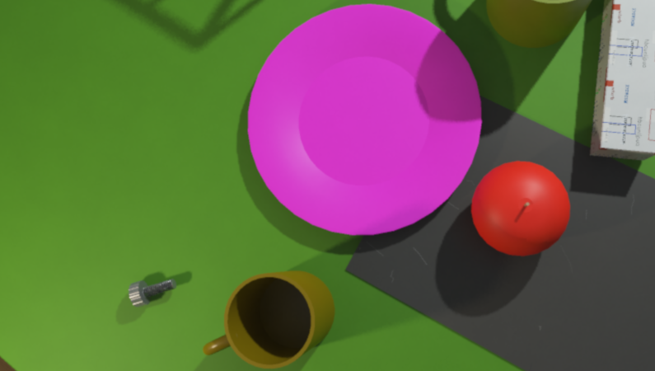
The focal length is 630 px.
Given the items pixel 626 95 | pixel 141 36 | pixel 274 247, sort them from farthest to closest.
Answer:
pixel 141 36 → pixel 274 247 → pixel 626 95

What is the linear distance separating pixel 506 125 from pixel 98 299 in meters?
0.43

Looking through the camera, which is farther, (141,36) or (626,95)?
(141,36)

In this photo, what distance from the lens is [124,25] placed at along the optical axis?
65.2 centimetres

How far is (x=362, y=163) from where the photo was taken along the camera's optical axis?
0.59 meters

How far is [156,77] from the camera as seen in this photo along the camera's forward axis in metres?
0.64

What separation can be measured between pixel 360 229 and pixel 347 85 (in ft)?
0.46

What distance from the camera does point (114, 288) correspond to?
62.2 centimetres

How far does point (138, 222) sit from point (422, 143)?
0.29 m

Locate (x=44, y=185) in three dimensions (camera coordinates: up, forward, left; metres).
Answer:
(0.000, 0.648, 0.290)

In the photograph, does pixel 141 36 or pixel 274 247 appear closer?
pixel 274 247

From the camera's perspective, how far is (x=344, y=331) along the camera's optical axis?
57.9 cm

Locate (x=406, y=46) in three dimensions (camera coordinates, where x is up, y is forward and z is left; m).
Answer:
(0.129, 0.587, -0.074)

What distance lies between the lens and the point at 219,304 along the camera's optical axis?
0.60 meters

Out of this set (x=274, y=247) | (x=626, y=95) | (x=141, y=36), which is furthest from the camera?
(x=141, y=36)

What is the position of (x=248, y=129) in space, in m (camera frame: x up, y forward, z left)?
(0.053, 0.597, 0.075)

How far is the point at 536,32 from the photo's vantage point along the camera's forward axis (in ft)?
1.77

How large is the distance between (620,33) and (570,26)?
0.134 ft

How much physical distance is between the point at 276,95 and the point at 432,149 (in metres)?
0.16

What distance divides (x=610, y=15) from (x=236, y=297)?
39.6 cm

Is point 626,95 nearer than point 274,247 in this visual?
Yes

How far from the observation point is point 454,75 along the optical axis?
22.56 inches

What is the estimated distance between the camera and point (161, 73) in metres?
0.64
